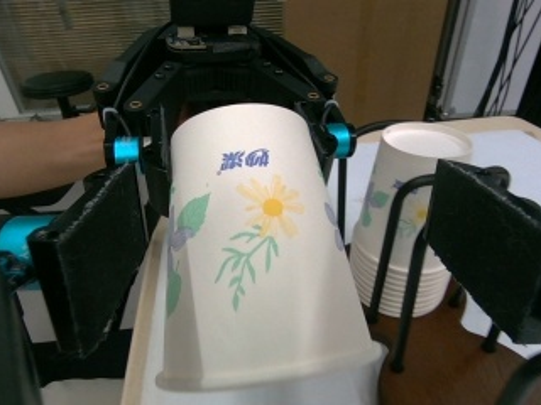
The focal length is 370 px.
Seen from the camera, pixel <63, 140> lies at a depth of 33.8 cm.
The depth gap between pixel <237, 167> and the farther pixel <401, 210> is 10.0 cm.
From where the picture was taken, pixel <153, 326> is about 28.3 cm away.
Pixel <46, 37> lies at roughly 209.4 cm from the camera.
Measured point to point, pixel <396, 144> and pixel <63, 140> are 29.5 cm apart.
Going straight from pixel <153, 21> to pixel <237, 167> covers 236.5 cm.
